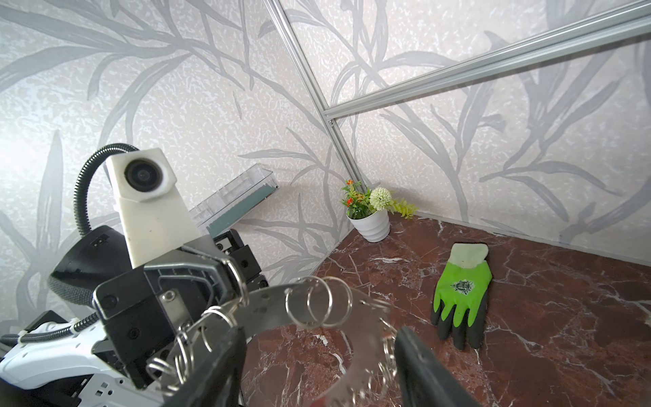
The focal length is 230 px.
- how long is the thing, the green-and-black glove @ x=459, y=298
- 23.4 centimetres
